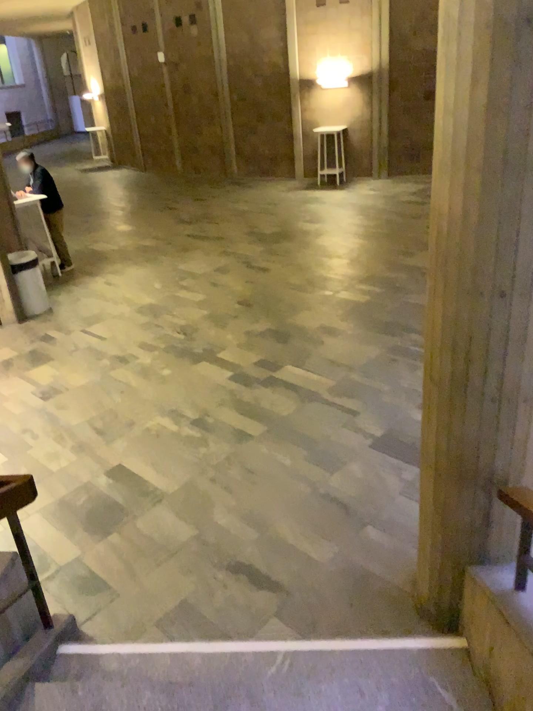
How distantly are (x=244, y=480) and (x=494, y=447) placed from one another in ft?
7.16

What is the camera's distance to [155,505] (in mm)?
3994

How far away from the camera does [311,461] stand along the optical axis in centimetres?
430

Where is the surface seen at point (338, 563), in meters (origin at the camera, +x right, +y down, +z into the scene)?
(0.42, 1.24, 3.41)

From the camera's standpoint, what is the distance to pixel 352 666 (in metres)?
2.64

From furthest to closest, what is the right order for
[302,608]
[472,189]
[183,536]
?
[183,536]
[302,608]
[472,189]

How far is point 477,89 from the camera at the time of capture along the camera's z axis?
186 centimetres

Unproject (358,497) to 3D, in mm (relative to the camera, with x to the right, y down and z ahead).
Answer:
(612, 984, 3895)

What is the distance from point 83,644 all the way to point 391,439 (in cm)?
255

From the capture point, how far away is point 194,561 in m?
3.52

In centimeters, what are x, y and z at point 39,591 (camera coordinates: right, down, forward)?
(-116, 125, 304)

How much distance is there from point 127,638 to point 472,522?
1805mm

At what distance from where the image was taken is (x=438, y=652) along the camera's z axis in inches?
106

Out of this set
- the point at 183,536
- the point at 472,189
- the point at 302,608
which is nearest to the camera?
the point at 472,189

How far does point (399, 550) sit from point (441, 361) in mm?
1599

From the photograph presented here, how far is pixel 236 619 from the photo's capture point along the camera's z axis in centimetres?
308

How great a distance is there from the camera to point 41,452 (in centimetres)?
464

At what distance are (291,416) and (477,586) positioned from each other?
8.30ft

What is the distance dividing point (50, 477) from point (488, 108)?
3.78 meters

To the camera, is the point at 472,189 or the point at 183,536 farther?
the point at 183,536

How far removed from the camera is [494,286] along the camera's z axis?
2.07m
